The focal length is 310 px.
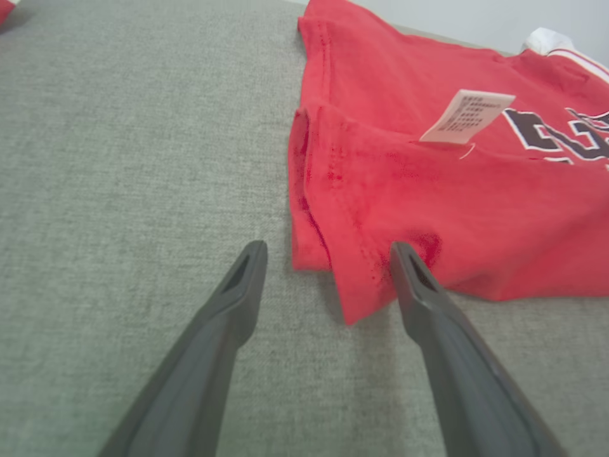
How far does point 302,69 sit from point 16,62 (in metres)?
0.150

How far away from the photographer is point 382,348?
0.102m

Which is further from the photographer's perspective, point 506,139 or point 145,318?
point 506,139

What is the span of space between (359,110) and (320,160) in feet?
0.193

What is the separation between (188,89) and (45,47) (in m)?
0.085

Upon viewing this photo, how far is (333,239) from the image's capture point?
0.358 feet

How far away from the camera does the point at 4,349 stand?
3.38 inches

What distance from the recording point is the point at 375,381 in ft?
0.317

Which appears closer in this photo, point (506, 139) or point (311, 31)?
point (506, 139)

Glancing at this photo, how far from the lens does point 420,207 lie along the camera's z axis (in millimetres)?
129

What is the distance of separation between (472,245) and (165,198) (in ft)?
0.396

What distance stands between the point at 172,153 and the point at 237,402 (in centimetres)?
10.1

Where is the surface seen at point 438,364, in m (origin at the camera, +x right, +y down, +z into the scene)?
(0.032, 0.032, 0.070)

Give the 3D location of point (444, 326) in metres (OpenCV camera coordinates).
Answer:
(0.034, 0.024, 0.072)

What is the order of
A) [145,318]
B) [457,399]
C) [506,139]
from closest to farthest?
[457,399]
[145,318]
[506,139]

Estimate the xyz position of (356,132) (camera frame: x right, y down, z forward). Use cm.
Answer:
(2.3, -4.2, 13.7)

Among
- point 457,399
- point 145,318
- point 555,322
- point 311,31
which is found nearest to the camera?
point 457,399

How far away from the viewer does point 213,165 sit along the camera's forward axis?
0.435 feet

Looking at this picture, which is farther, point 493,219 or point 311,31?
point 311,31

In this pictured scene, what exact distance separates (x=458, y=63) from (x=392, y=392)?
255 millimetres

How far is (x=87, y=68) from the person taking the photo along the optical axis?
0.159m

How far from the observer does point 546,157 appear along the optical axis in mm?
176

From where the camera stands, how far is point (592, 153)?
19.0cm
